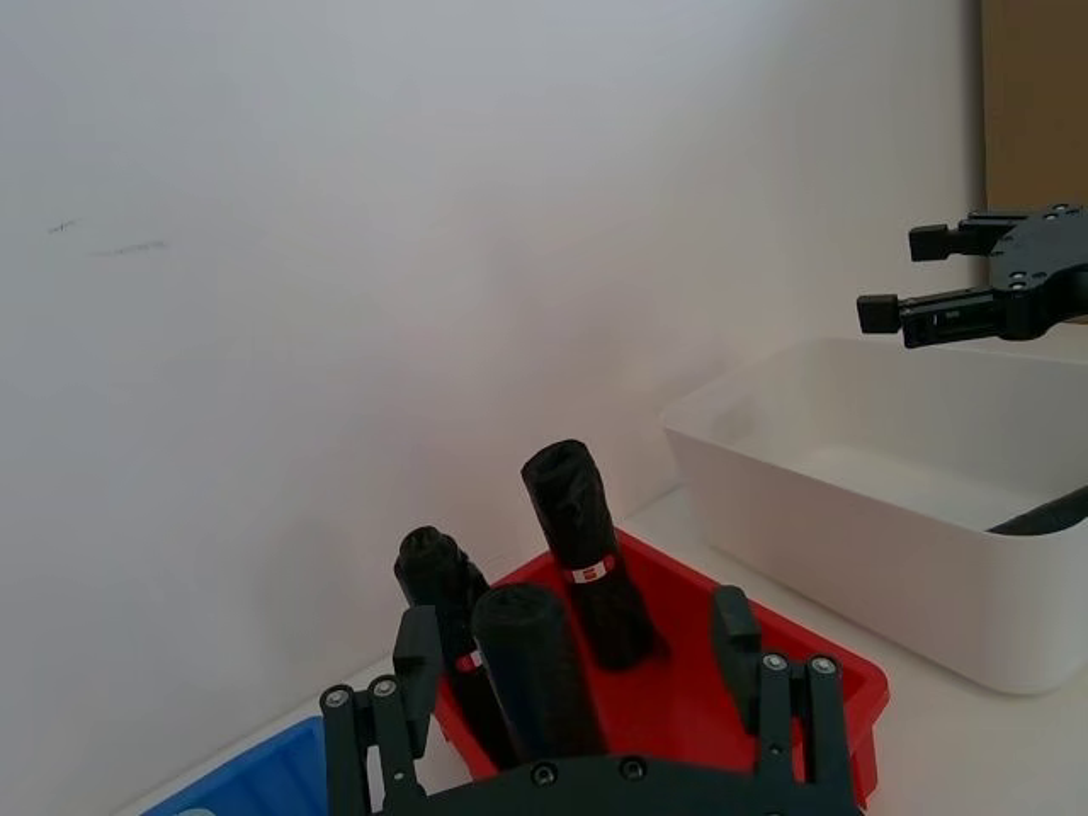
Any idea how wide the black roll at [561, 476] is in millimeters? Somewhere near 38 mm.
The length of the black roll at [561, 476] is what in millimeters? Roughly 158 mm at its longest.
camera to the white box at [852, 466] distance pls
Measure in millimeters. Estimated at 591 mm.
